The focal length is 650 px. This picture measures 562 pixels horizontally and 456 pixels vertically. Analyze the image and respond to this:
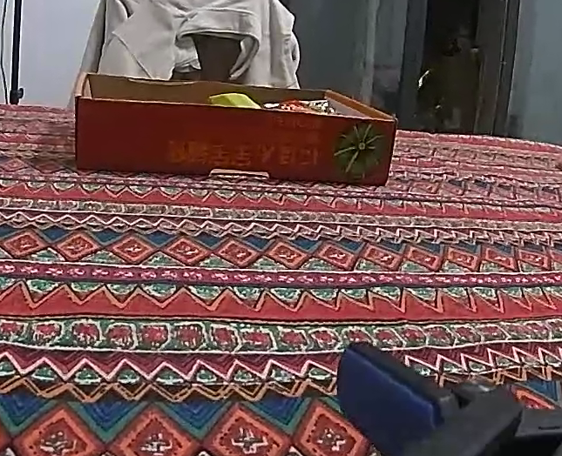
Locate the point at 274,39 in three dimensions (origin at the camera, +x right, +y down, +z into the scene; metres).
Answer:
(-0.005, -0.458, 1.553)

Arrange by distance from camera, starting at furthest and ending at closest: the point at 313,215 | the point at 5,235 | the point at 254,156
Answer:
the point at 254,156
the point at 313,215
the point at 5,235

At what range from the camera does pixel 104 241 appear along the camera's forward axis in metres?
0.422

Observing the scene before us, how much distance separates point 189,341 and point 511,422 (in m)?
0.234

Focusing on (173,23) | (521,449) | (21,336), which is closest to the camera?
(521,449)

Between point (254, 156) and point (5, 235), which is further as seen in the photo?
point (254, 156)

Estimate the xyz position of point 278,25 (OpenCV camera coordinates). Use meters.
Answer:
(0.005, -0.492, 1.548)

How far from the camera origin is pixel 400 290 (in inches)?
16.01

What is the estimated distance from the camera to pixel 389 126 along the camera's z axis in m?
0.651

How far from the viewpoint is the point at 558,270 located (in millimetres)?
486

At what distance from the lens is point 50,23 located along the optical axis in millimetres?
1957

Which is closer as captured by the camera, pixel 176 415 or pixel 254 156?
pixel 176 415

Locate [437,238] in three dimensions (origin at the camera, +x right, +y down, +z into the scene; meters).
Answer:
(0.129, 0.010, 0.522)

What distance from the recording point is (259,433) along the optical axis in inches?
9.77

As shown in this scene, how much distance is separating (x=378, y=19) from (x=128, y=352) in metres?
2.461

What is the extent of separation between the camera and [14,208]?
1.485ft

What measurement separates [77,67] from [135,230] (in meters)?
1.753

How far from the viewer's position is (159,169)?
1.980ft

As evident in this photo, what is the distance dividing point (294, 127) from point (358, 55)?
2100mm

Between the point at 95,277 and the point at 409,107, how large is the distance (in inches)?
89.87

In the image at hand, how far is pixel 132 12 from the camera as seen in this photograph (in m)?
1.462

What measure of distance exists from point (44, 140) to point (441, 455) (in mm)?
673

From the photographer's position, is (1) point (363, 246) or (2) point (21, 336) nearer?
(2) point (21, 336)
